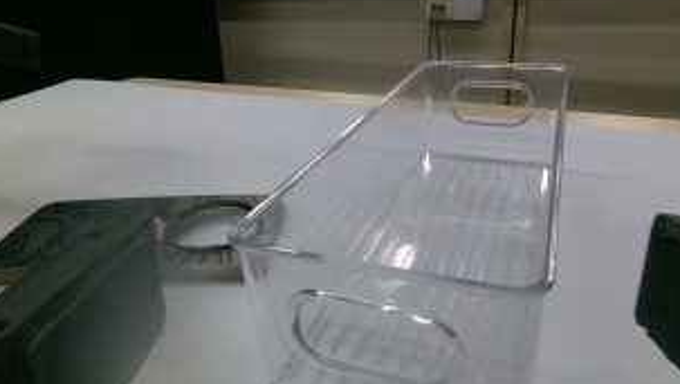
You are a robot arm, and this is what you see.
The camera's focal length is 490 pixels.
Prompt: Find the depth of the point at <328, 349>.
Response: 16.8 centimeters.

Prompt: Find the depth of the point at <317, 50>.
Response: 171.9 centimeters.

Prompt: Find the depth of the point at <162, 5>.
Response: 147.2 centimeters.

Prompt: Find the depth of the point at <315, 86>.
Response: 179.0 centimeters.

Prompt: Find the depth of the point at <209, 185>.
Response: 36.8 centimeters.

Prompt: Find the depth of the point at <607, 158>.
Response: 36.0 centimeters.

